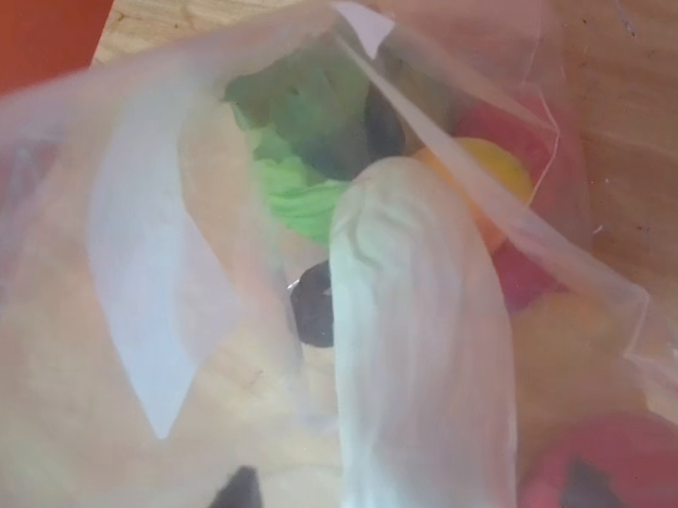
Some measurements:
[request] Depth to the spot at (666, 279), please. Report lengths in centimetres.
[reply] 21.7 cm.
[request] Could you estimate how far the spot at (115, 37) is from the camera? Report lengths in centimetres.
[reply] 45.0 cm.
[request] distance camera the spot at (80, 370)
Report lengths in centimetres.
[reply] 42.9 cm.
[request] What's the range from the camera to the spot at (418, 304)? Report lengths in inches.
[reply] 5.3 in.
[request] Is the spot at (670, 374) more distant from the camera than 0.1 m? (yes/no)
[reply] Yes.
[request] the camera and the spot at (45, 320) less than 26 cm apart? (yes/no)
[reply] No.
